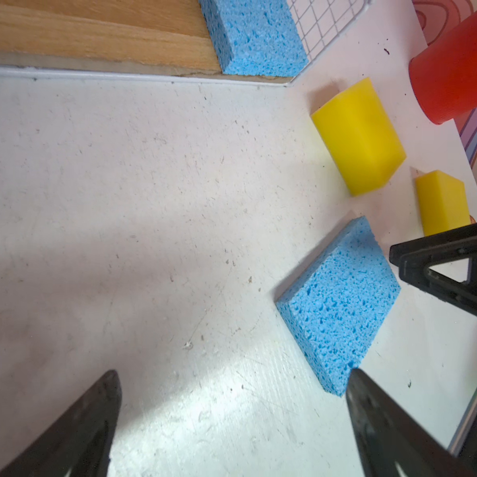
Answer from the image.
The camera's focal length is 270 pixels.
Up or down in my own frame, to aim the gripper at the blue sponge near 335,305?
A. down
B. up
A
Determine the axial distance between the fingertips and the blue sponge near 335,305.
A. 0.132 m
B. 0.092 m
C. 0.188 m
B
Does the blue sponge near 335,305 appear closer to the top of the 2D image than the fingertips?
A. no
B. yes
B
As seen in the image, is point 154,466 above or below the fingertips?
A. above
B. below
B
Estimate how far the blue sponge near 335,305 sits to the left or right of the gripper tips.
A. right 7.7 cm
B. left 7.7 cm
A
